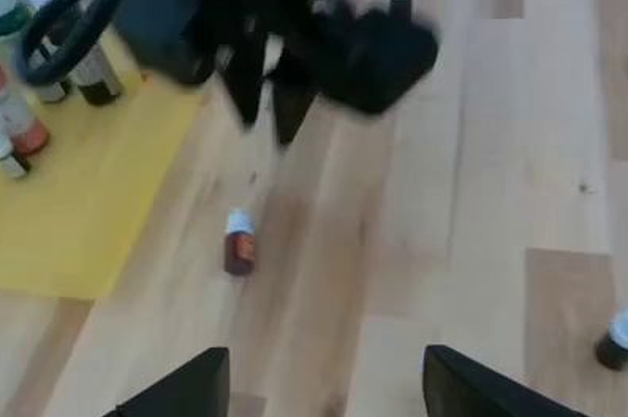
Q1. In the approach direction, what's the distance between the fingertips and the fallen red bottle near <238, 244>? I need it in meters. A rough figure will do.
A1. Estimated 0.22 m.

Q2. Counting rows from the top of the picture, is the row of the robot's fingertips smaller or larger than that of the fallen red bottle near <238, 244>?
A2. The row number is larger for the robot's fingertips.

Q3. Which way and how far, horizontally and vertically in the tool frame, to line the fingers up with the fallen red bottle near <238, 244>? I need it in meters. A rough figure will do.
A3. Move the gripper 0.04 m to the left and 0.03 m down.

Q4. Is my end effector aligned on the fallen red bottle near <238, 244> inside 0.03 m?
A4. No

